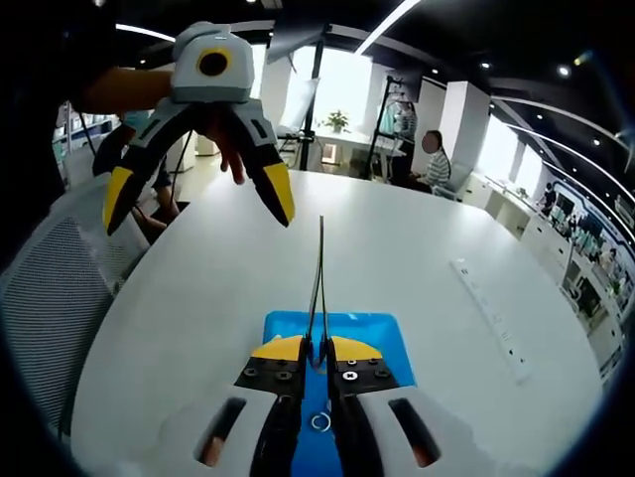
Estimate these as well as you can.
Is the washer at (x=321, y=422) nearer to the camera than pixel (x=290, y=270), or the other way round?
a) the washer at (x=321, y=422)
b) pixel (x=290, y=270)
a)
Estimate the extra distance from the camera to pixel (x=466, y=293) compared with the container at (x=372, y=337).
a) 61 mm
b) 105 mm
b)
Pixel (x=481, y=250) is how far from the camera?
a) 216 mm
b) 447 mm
b)
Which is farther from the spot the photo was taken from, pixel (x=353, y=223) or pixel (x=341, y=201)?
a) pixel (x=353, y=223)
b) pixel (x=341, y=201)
b)
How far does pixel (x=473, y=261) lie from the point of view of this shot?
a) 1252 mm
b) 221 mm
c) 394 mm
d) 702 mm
c)
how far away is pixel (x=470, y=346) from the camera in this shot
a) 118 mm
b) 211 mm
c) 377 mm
b)
